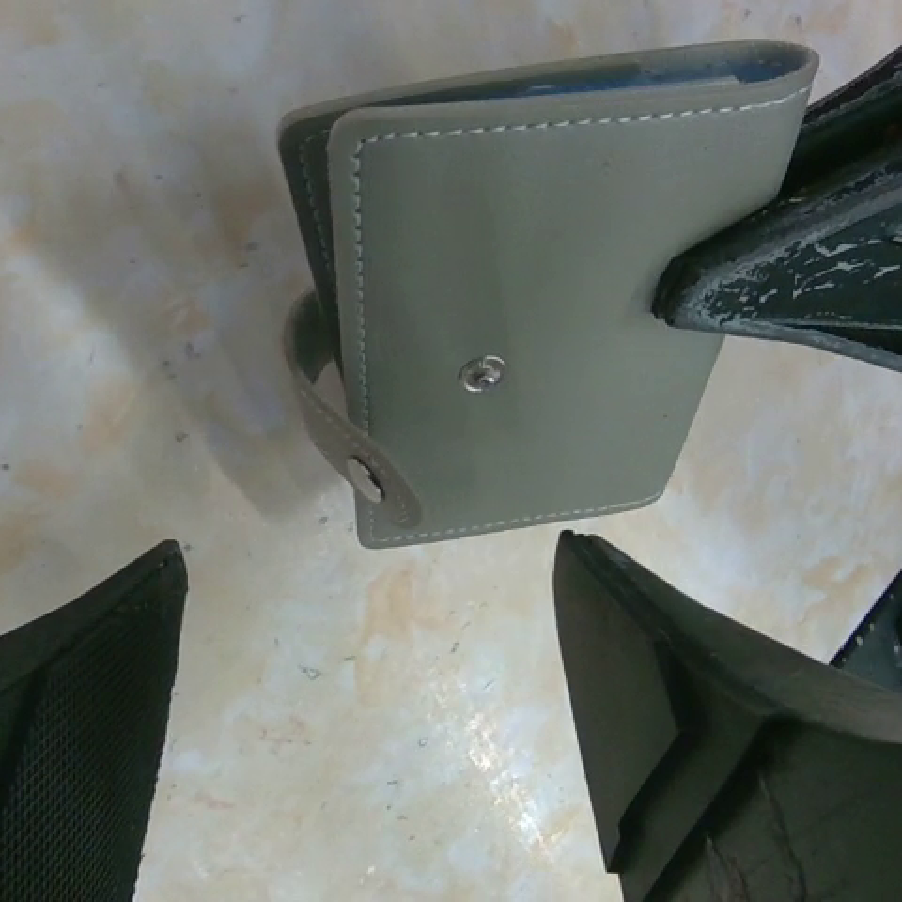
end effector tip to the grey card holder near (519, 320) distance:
4.9 cm.
